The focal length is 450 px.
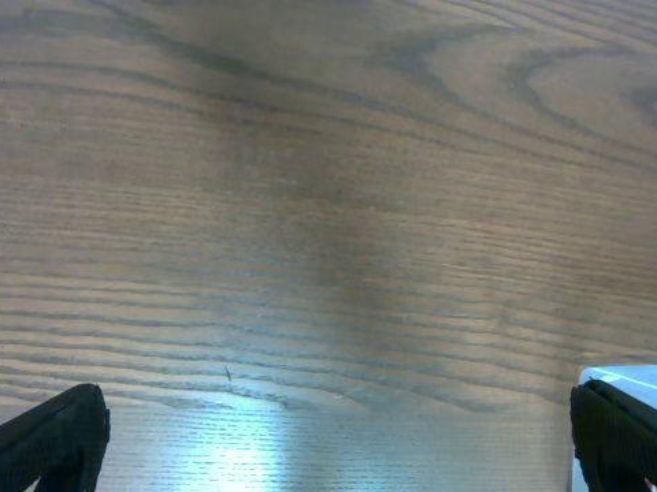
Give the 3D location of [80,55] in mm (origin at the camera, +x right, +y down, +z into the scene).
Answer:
(-158, -122, 292)

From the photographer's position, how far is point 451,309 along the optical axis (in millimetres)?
320

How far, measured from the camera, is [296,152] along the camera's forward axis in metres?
0.308

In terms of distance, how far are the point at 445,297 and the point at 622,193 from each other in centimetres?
16.9

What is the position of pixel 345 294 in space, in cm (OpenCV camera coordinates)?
(1.2, 3.4, 31.2)

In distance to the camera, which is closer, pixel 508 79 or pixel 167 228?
pixel 167 228

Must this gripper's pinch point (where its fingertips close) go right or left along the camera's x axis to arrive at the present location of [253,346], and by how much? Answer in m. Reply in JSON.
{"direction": "left", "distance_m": 0.055}

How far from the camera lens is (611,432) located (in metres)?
0.073

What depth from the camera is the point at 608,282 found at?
33.5 centimetres

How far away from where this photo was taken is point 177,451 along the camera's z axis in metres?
0.299

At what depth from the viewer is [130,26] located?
0.296 meters

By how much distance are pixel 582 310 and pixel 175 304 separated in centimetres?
30.0

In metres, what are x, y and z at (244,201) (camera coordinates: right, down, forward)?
(-0.056, -0.030, 0.304)

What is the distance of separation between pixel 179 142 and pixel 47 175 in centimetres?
8.3

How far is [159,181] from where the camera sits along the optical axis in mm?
297

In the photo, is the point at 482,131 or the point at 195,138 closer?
the point at 195,138

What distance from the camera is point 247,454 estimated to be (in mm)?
304

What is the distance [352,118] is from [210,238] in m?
0.128

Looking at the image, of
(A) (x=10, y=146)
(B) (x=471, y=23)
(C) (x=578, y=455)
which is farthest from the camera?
(B) (x=471, y=23)

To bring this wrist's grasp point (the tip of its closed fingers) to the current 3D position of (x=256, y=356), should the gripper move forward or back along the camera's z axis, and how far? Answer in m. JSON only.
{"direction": "forward", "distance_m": 0.210}

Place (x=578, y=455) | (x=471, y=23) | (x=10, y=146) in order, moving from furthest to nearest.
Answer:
(x=471, y=23)
(x=10, y=146)
(x=578, y=455)

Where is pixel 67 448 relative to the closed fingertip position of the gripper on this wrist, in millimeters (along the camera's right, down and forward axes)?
(-50, 1, -16)

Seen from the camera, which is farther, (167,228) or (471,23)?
(471,23)

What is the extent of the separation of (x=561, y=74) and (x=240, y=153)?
0.251 meters

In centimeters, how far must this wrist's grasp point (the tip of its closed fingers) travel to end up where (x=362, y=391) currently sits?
23.0

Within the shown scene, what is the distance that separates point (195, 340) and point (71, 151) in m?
0.144

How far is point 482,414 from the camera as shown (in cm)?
32.4
